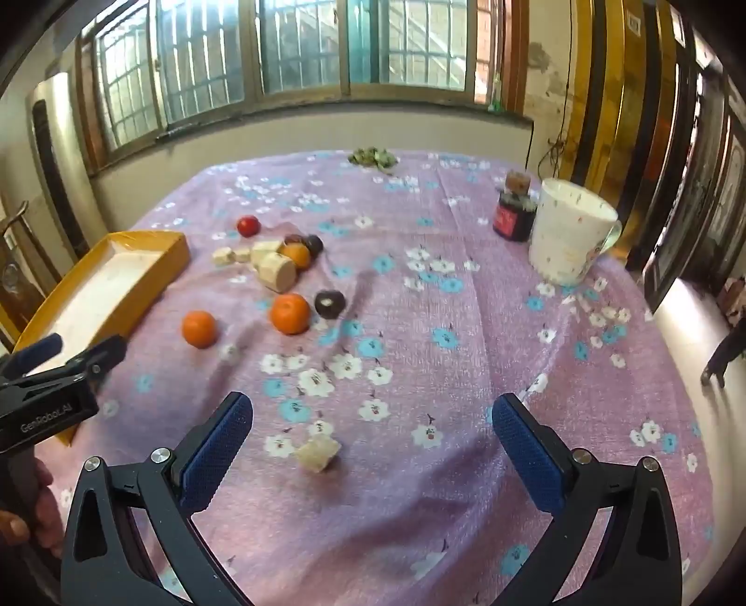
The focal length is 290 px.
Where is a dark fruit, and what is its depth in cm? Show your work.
Location: (330, 304)
Edges: (314, 304), (345, 304)
Size in pixels = 345 - 314 = 31 px
Actual size ≈ 2.8 cm
Distance = focal length × actual size / size in pixels = 290 × 2.8 / 31 = 26.2 cm
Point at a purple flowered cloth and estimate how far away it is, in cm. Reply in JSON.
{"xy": [423, 512], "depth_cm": 13.9}
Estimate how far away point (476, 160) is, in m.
0.62
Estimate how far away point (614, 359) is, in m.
0.21
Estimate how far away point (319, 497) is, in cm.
15.1
